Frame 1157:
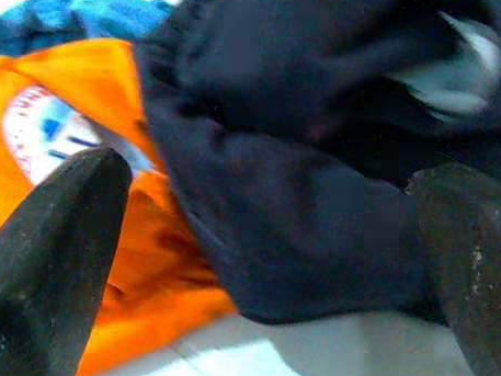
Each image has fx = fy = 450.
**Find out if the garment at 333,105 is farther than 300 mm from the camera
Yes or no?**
No

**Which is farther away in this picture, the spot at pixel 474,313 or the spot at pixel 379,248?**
The spot at pixel 379,248

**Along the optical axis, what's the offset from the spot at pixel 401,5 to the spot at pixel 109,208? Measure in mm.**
Approximately -61 mm

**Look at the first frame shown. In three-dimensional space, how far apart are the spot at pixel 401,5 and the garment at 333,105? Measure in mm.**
Approximately 44 mm

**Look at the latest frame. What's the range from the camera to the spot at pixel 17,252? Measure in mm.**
Approximately 61 mm

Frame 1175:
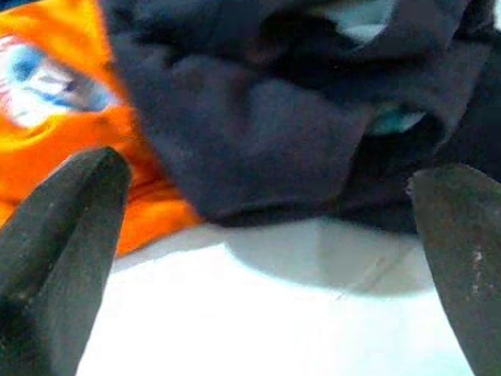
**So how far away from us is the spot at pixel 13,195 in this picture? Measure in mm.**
Approximately 172 mm

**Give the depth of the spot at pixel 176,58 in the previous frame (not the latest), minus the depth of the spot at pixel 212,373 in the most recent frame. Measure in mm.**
24 mm

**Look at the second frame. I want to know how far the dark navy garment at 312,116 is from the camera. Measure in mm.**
Approximately 154 mm

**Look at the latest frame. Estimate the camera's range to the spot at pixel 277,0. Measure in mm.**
Approximately 159 mm

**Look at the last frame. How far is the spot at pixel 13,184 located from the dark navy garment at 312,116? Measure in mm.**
Approximately 117 mm

